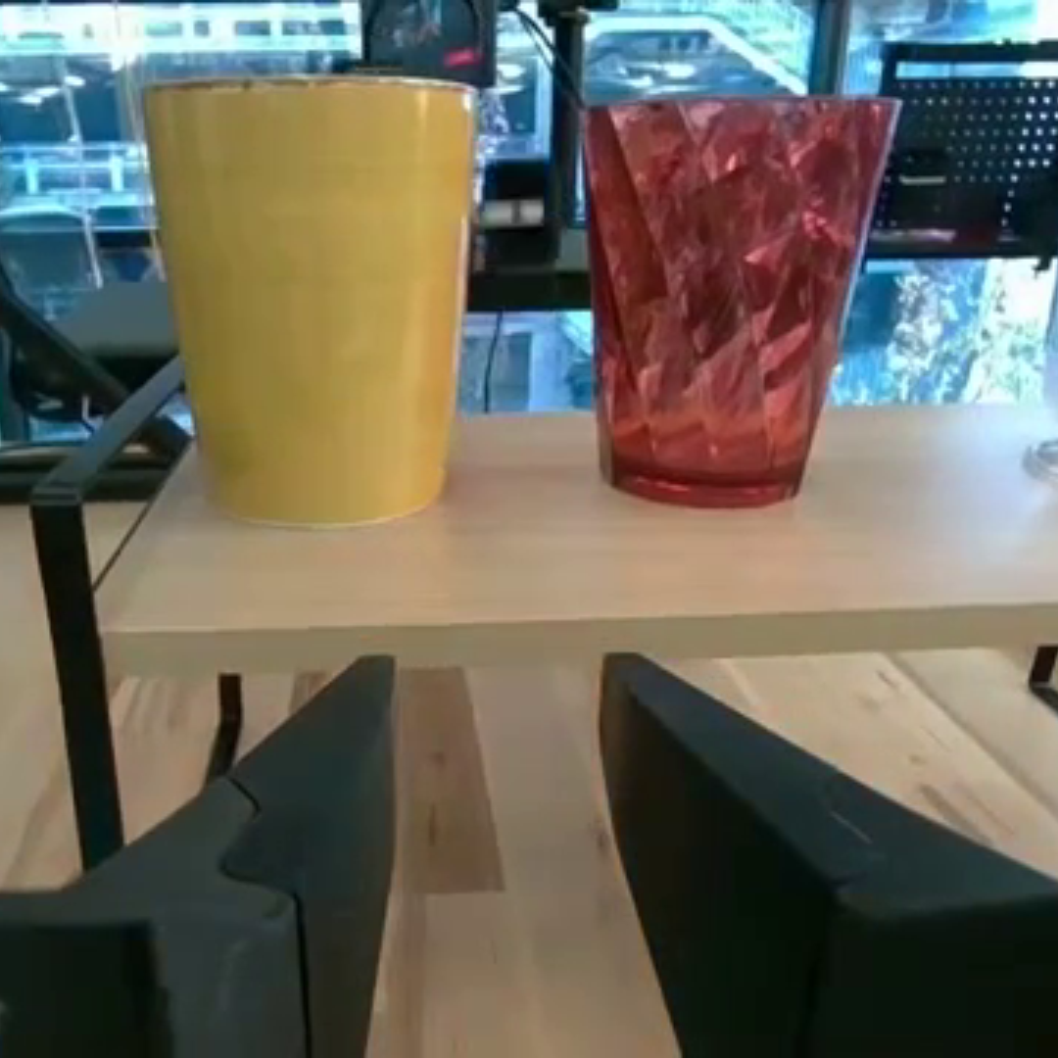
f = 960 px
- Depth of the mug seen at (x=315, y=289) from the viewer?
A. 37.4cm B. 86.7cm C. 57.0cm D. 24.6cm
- D. 24.6cm
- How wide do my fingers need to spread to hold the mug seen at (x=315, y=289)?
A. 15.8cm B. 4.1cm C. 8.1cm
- C. 8.1cm
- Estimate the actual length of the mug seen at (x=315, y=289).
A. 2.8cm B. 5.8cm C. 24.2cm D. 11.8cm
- D. 11.8cm
